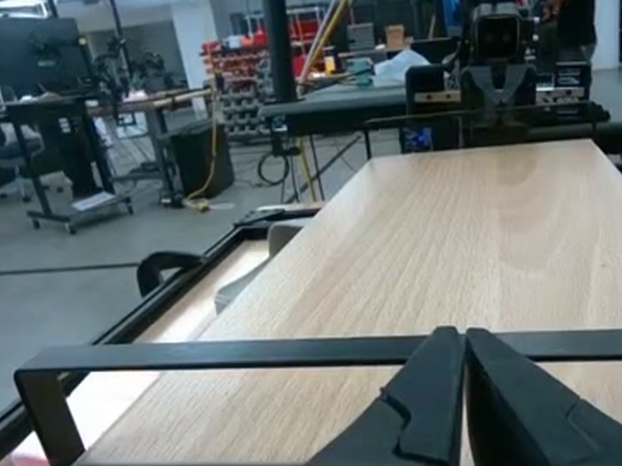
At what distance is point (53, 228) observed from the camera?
367.0cm

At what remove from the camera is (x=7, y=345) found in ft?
7.99

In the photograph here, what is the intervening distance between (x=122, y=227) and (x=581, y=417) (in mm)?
3593

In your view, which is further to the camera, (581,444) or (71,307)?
(71,307)

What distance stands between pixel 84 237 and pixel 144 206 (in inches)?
16.92

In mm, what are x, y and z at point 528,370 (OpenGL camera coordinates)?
(33, -21, -78)

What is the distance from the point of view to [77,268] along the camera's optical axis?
3.03 meters

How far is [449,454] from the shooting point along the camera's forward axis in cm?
5.9

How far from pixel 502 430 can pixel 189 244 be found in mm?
3032

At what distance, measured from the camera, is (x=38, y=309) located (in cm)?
267.7

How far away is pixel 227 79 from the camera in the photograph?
4.23 metres

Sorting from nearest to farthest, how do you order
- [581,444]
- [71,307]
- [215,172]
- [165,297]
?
[581,444] → [165,297] → [71,307] → [215,172]

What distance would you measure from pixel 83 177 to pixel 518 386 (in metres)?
4.25

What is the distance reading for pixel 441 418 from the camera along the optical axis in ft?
0.21

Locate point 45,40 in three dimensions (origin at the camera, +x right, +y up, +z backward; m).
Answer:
(-1.744, 1.288, -4.119)

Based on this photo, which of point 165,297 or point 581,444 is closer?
point 581,444

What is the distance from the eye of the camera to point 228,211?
11.111ft

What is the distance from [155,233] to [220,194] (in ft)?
2.06

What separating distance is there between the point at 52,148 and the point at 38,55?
62.9 centimetres

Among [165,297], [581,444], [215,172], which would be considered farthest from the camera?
[215,172]

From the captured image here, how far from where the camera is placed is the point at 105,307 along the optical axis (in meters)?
2.56

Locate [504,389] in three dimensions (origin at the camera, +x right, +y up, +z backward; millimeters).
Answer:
(27, -22, -73)
